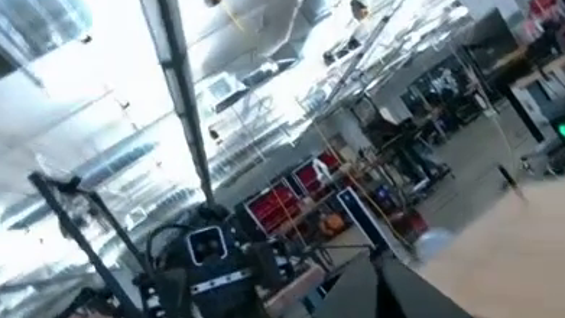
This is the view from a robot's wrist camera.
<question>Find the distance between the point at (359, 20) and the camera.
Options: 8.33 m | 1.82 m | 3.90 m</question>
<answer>3.90 m</answer>
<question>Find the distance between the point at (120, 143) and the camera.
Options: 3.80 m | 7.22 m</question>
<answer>3.80 m</answer>
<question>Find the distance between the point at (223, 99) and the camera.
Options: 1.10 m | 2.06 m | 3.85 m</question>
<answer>3.85 m</answer>
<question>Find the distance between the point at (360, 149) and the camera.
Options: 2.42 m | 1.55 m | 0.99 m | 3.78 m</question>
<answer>3.78 m</answer>
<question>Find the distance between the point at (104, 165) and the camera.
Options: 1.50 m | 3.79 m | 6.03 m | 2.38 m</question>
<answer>3.79 m</answer>
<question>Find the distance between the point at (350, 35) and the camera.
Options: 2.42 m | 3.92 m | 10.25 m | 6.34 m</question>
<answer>3.92 m</answer>
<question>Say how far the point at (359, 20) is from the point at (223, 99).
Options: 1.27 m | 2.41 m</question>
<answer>1.27 m</answer>
